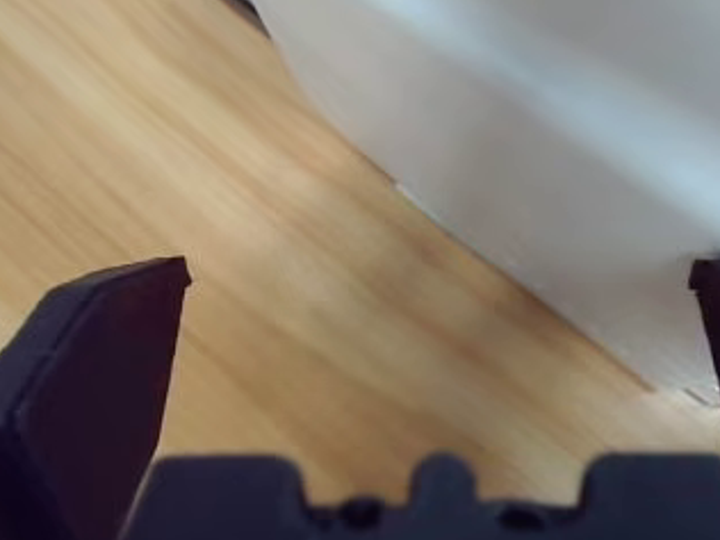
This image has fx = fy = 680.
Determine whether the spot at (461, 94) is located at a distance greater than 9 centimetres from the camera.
Yes
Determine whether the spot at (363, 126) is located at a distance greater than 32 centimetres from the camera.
No
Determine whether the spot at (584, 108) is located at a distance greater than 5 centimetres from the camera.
Yes
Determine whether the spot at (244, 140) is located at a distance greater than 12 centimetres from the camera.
Yes
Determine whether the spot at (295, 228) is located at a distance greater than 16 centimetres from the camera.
Yes
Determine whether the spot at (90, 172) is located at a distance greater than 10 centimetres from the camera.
Yes
